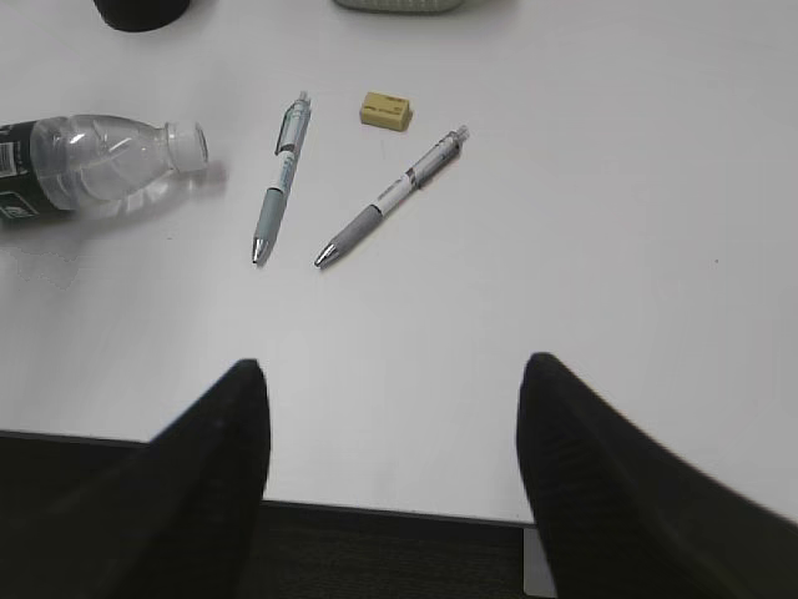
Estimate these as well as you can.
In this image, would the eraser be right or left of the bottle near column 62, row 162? right
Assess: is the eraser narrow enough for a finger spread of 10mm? nope
